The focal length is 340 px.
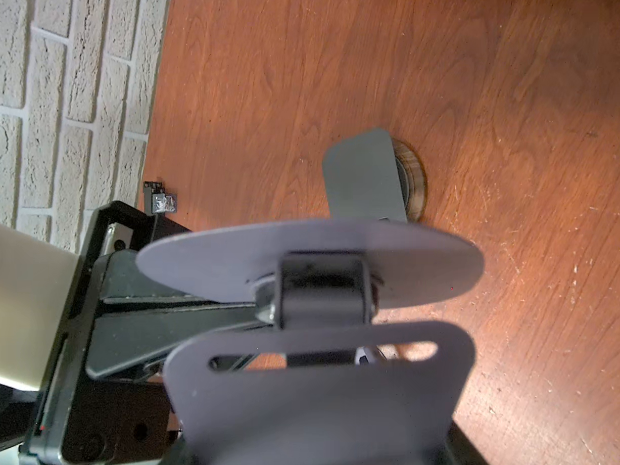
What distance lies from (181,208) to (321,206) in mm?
264

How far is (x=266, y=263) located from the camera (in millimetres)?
79

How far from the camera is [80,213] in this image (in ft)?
2.12

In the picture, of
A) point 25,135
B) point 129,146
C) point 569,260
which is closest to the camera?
point 569,260

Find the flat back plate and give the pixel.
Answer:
(316, 402)

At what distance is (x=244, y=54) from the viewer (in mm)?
416

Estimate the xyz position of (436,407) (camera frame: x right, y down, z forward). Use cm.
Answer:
(2.7, 3.5, 7.1)

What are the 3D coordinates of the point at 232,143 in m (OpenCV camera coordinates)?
(-0.097, -0.104, 0.434)

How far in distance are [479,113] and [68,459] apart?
292mm

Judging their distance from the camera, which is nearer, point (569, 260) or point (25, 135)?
point (569, 260)

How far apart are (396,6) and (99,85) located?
522 mm

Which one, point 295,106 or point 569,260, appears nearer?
point 569,260

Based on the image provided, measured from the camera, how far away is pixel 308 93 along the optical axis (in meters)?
0.35

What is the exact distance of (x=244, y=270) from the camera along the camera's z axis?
0.08 metres

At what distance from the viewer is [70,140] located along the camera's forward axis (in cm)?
59.3

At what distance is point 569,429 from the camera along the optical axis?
21.2cm

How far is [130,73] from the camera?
60.7 cm

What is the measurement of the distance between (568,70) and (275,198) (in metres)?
0.28
